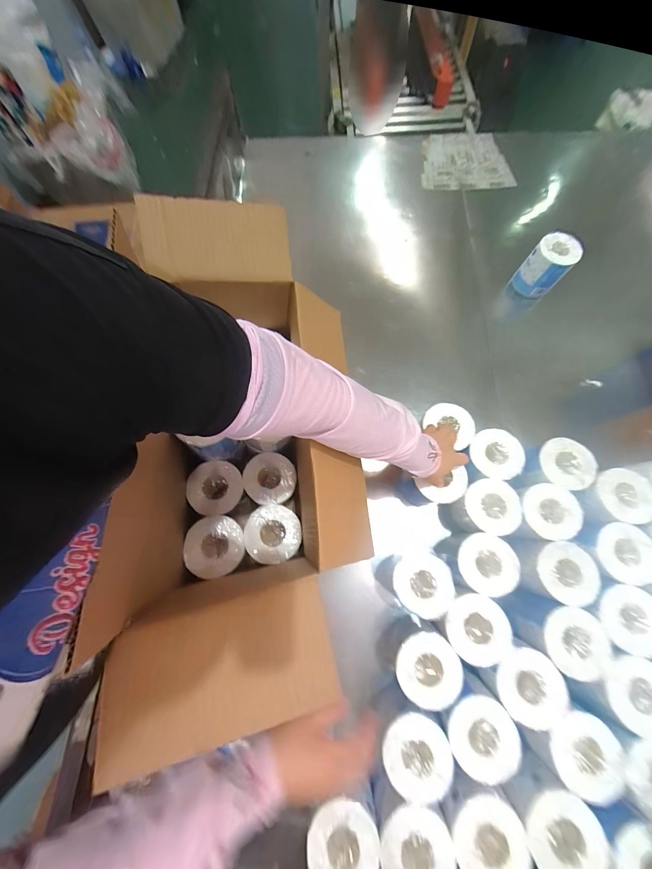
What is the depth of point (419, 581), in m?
0.483
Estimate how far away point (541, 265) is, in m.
0.700
